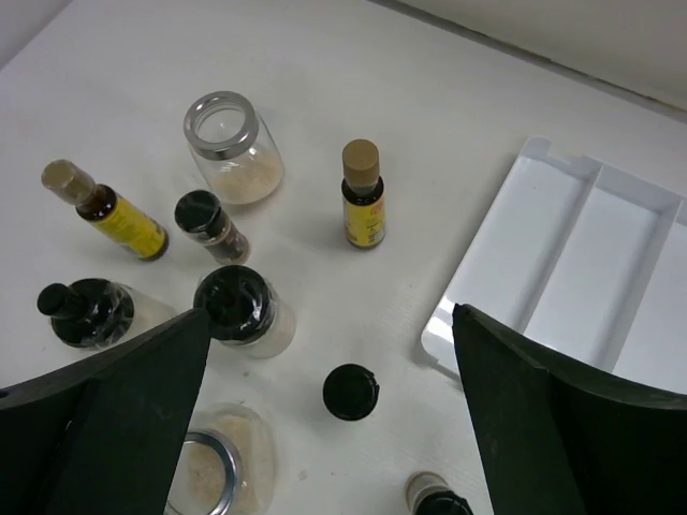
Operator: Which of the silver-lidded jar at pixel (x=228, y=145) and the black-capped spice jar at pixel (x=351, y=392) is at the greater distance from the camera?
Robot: silver-lidded jar
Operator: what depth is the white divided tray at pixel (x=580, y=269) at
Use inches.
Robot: 16.9
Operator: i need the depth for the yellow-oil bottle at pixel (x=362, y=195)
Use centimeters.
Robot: 35.2
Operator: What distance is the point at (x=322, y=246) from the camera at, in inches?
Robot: 17.9
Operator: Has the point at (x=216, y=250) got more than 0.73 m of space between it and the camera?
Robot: no
